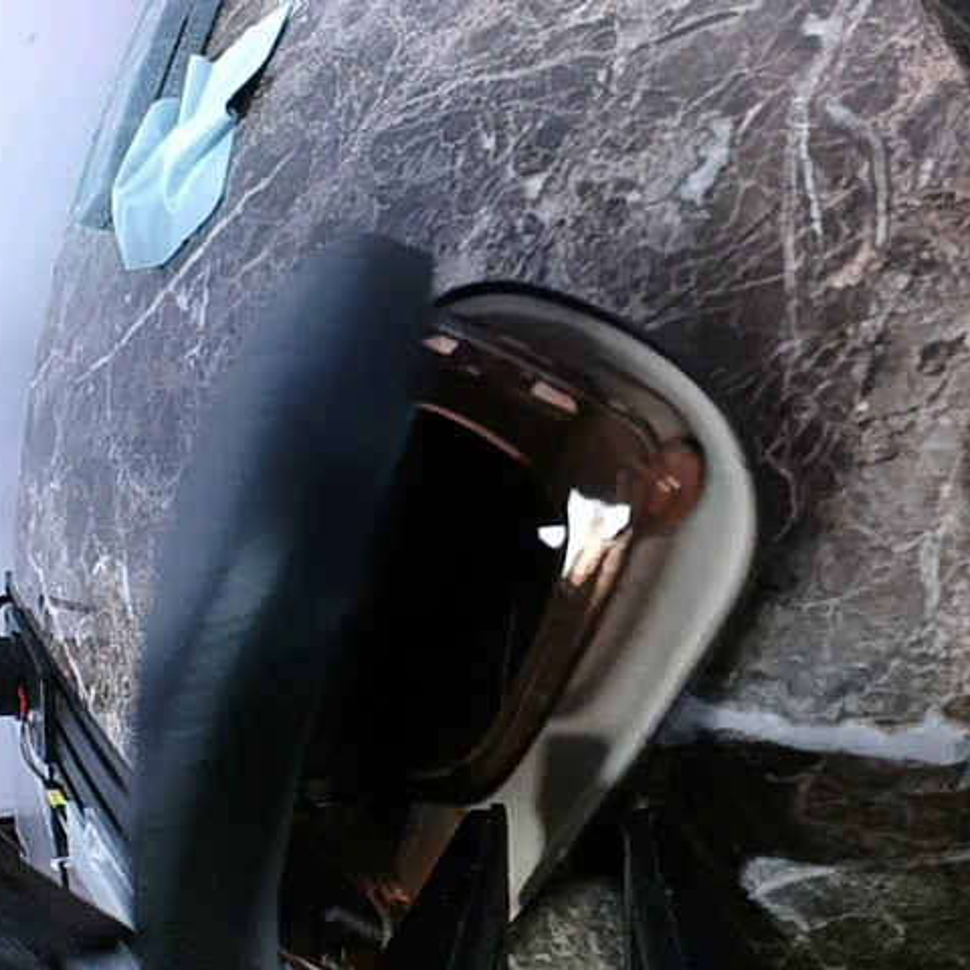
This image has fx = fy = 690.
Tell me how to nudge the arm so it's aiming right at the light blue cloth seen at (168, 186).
Left 180 mm and up 98 mm
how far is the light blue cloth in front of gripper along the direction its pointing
Approx. 228 mm
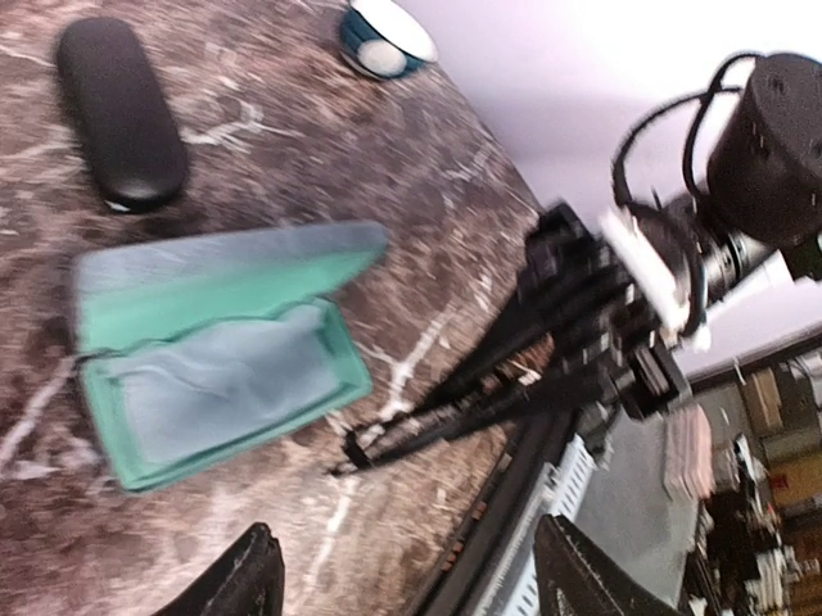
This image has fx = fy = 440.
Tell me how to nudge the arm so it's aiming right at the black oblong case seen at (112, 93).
Left 170 mm and up 122 mm
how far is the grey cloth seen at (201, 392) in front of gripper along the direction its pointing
Approx. 110 mm
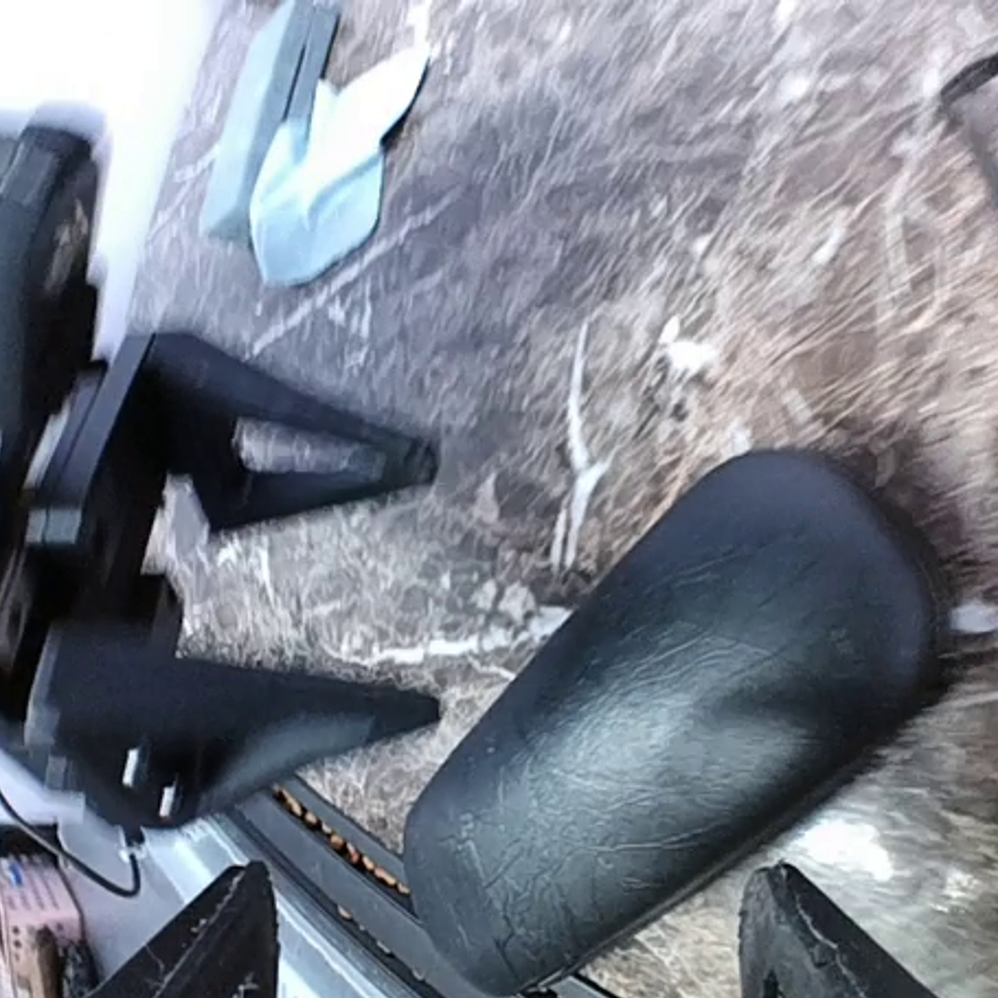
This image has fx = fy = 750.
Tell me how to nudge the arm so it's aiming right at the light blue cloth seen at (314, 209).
Left 97 mm and up 82 mm
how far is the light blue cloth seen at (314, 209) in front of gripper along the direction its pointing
Approx. 315 mm
